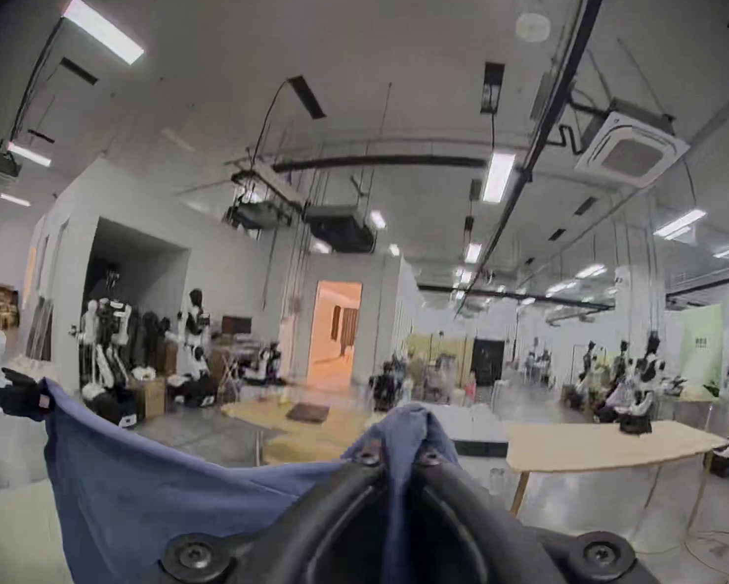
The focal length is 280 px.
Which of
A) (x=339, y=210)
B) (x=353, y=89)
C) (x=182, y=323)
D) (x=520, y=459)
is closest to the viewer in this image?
(x=520, y=459)

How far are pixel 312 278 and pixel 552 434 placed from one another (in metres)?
6.122

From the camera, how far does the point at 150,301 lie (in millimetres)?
4568

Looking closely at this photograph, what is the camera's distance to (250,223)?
599.7 centimetres

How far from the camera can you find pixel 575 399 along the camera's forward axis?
4.543 m

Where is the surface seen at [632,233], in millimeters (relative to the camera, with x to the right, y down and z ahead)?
(5909, -1516, 4256)

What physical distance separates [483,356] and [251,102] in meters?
8.082

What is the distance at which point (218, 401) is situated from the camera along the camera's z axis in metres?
3.607

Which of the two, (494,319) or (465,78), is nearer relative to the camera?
(465,78)

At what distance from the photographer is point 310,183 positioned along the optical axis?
603.9 cm

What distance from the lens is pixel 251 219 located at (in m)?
5.759

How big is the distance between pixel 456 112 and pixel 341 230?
3.180m

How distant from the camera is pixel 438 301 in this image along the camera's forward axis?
27.592ft

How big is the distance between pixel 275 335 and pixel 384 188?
4.689 m

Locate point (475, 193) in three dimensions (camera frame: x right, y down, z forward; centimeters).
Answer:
(286.8, -267.1, 682.5)

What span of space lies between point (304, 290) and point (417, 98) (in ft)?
15.847

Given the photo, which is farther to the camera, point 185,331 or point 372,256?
point 372,256

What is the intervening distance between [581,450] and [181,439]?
10.738 feet

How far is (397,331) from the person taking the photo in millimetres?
6521

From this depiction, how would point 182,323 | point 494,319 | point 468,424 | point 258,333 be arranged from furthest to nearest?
point 494,319, point 258,333, point 182,323, point 468,424

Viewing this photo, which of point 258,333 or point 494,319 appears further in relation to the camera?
point 494,319

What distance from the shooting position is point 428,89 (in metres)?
3.887

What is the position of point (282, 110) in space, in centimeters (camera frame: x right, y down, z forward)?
(-168.6, -361.6, 476.4)
